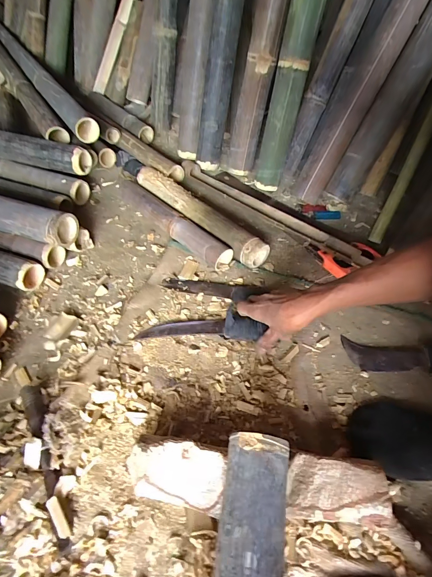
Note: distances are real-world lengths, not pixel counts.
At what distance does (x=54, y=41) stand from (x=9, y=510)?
1.421 m

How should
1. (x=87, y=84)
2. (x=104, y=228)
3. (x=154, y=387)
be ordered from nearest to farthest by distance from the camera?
(x=154, y=387) < (x=104, y=228) < (x=87, y=84)

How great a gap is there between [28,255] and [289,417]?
24.11 inches

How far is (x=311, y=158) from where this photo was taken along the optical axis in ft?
2.467

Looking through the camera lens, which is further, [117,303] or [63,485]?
[117,303]

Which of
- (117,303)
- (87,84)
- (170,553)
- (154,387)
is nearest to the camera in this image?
(170,553)

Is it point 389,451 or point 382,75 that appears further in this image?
point 382,75

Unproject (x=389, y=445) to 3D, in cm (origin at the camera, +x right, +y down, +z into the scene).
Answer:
(24.2, 21.9, 43.8)

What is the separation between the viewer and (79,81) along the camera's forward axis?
120.2cm

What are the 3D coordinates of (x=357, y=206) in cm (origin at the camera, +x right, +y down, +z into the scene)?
(36.4, -20.9, 80.5)

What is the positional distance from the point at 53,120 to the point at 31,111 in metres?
0.116

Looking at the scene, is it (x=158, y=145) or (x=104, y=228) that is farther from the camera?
(x=158, y=145)

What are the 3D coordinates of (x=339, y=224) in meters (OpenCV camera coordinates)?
(0.307, -0.159, 0.776)

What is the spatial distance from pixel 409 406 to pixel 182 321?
1.361ft

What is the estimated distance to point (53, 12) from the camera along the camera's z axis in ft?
3.594

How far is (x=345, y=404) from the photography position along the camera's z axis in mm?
512

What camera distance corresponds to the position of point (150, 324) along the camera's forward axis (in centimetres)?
61.4

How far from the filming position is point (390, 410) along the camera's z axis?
1.629ft

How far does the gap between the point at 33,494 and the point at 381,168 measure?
947 millimetres

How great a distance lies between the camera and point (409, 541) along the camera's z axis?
0.389 metres

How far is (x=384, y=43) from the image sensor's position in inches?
26.30

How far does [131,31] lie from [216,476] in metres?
1.340

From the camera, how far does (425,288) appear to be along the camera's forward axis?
41.6 cm
